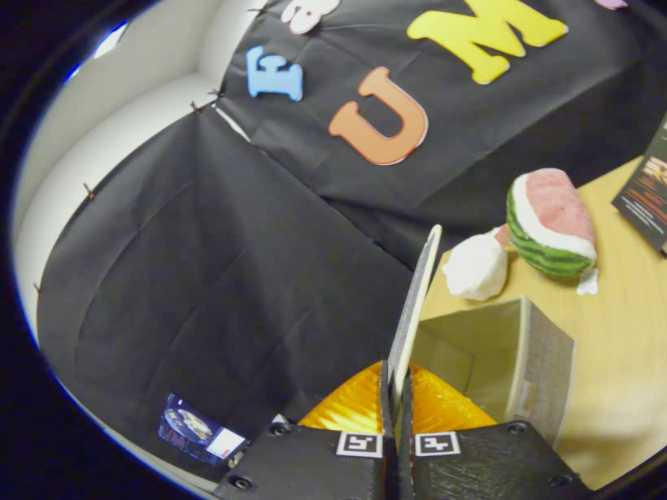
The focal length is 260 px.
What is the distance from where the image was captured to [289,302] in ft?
3.210

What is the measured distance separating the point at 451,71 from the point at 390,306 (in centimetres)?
98.1

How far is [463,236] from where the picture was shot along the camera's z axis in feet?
2.671

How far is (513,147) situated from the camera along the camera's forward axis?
0.515 m

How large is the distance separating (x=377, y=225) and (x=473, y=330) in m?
0.761

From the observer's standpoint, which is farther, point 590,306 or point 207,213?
point 207,213

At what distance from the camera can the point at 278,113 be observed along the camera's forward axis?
0.952m

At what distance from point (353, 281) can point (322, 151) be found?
1.944 feet

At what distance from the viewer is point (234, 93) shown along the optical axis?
1003 millimetres

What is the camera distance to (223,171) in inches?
40.18

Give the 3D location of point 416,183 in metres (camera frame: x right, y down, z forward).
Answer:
(0.261, -0.249, 0.791)

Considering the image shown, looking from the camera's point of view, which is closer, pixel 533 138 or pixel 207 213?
pixel 533 138

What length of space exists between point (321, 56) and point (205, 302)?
1.089m

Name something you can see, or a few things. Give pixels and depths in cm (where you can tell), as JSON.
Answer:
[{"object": "light wooden table", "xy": [641, 338]}, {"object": "watermelon-slice toy", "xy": [551, 220], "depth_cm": 30.2}, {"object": "storage box", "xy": [507, 354], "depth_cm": 31.9}]

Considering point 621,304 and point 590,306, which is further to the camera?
point 590,306

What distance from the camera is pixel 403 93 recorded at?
2.016ft

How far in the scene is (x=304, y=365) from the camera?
952mm

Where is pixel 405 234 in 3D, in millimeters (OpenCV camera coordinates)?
(273, -68, 975)
